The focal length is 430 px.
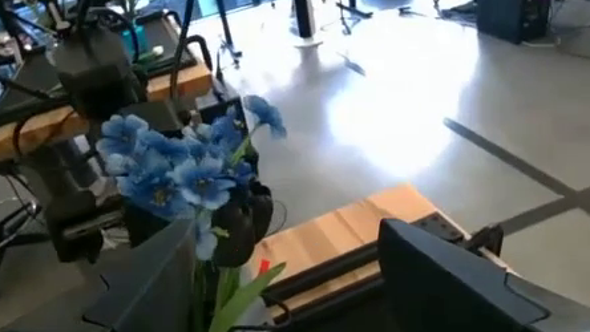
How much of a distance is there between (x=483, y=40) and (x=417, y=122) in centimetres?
134.5

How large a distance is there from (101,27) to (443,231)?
0.524 metres

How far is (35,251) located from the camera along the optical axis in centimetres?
202.0

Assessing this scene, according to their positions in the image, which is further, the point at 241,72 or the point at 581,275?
the point at 241,72

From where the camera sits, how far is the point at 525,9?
314.2 cm

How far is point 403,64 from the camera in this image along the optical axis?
3358 mm

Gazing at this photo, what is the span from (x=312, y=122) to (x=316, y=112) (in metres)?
0.146

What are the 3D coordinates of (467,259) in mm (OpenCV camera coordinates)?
(32, 17, 83)

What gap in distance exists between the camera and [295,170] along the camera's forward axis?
93.55 inches

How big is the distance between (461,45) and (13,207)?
10.686 feet

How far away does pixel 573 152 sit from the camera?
2152 millimetres

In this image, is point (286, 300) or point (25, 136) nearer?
point (286, 300)

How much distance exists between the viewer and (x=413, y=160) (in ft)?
7.546

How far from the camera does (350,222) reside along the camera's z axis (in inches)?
28.46

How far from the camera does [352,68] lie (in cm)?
345.4

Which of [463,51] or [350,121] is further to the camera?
[463,51]

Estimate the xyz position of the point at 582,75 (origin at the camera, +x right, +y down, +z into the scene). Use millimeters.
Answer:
(1733, -551, 2757)

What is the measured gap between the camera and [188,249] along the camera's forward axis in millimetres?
92

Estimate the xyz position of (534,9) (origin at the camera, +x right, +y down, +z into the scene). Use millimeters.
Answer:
(1670, -1093, 3161)

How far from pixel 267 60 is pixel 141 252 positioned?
3.995 metres

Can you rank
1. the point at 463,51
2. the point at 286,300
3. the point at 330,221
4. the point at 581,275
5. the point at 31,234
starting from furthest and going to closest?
1. the point at 463,51
2. the point at 31,234
3. the point at 581,275
4. the point at 330,221
5. the point at 286,300

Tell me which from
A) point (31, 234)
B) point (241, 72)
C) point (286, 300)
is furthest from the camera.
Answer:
point (241, 72)

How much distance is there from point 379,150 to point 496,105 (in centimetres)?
79.2
